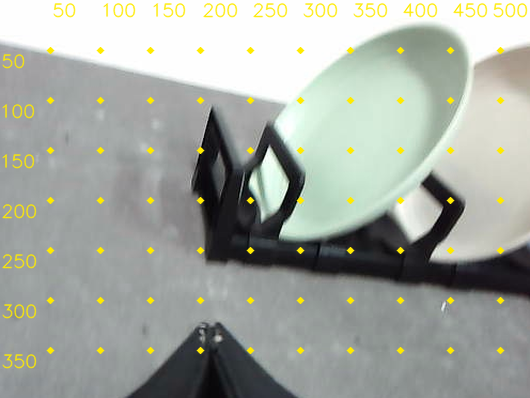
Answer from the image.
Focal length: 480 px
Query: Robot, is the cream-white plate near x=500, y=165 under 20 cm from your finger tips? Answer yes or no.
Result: No.
